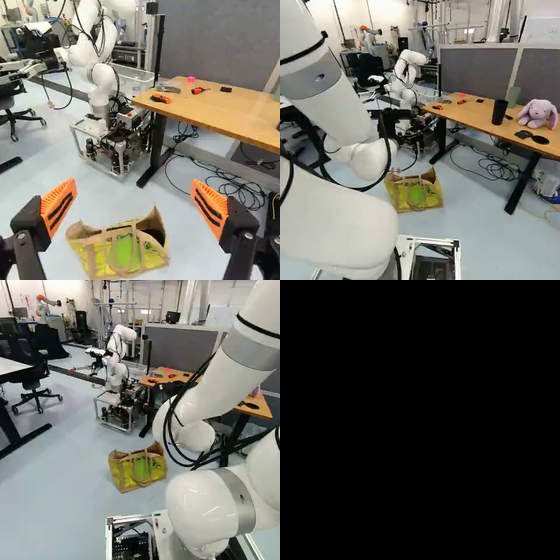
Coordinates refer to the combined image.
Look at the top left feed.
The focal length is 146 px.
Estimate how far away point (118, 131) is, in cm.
109.7
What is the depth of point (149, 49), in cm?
122.8
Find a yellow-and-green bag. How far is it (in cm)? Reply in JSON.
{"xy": [127, 251], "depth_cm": 75.2}
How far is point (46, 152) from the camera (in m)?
1.525
